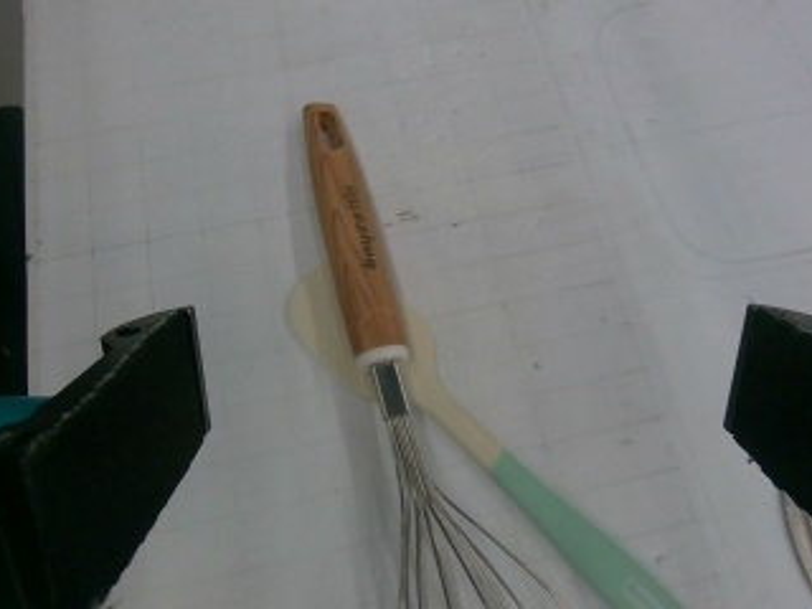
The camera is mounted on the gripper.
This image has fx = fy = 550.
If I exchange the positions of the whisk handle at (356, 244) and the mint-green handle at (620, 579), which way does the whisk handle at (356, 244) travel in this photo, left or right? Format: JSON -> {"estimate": "right"}
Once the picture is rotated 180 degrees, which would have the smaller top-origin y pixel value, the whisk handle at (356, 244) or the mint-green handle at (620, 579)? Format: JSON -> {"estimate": "the mint-green handle"}
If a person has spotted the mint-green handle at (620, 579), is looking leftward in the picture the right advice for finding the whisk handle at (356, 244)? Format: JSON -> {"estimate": "yes"}
